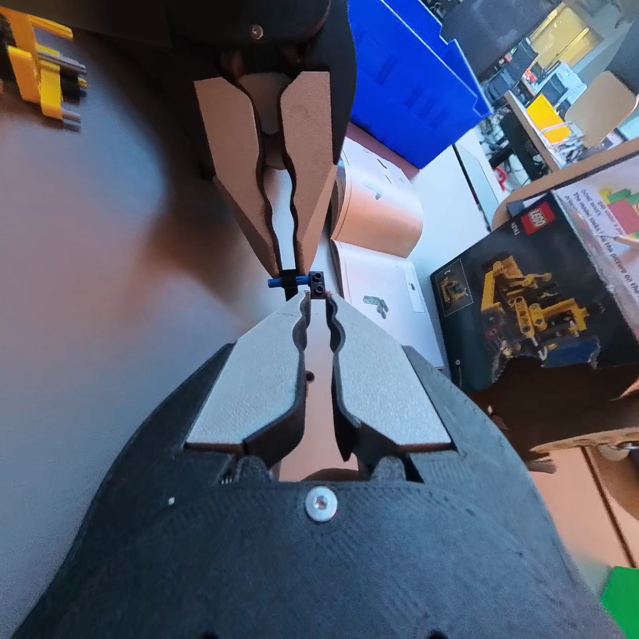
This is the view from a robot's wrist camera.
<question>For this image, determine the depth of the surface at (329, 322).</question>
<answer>0.124 metres.</answer>
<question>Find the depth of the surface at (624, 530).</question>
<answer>0.306 metres.</answer>
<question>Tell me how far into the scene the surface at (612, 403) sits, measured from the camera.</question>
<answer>0.166 metres.</answer>
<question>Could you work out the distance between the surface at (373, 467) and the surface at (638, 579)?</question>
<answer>0.376 metres.</answer>
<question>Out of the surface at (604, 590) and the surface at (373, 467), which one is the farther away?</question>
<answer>The surface at (604, 590).</answer>
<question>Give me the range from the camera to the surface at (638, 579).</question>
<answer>0.242 metres.</answer>
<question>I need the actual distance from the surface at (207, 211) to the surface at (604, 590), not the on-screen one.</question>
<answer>0.464 metres.</answer>
